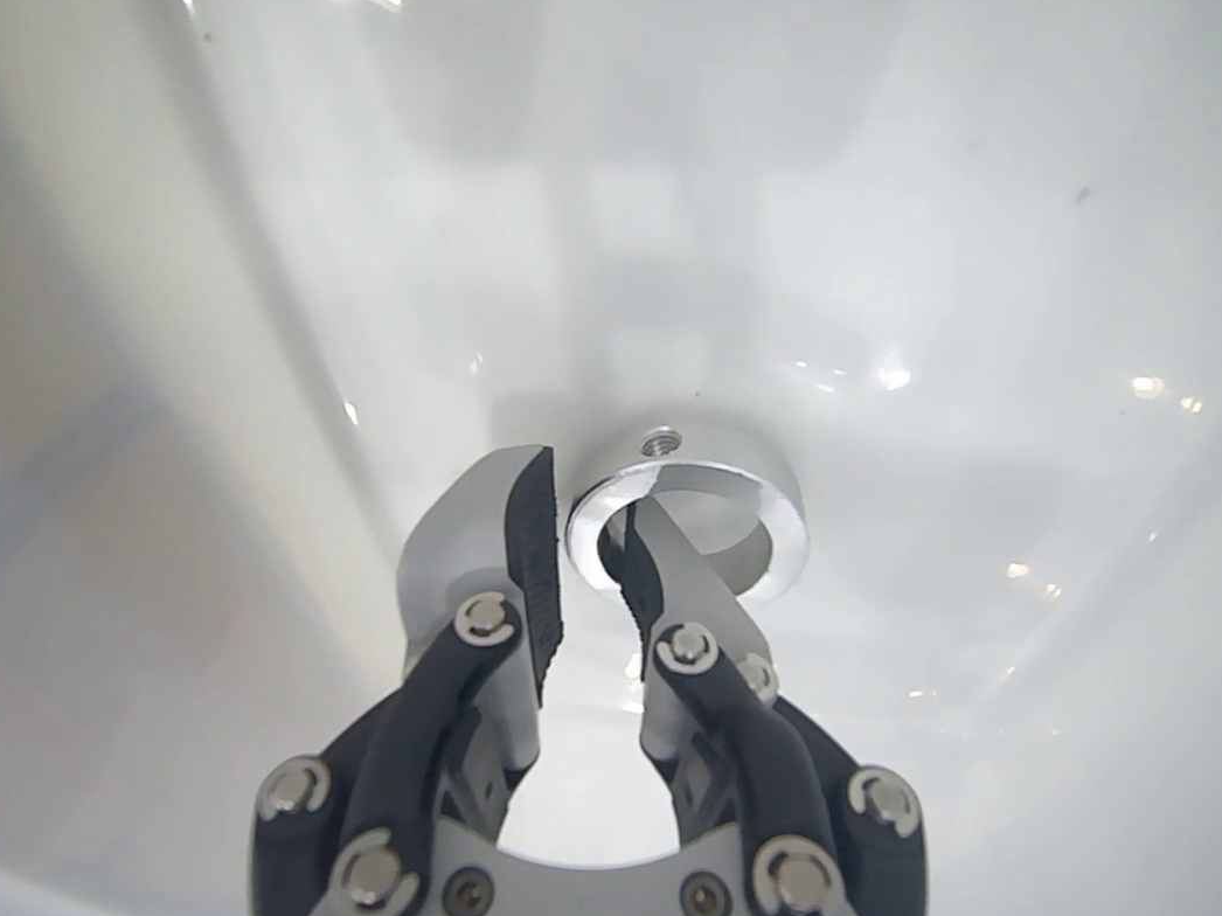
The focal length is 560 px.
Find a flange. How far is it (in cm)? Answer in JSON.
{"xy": [730, 492], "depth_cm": 11.5}
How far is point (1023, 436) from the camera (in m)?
0.10
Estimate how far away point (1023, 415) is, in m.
0.10
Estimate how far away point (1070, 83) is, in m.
0.07
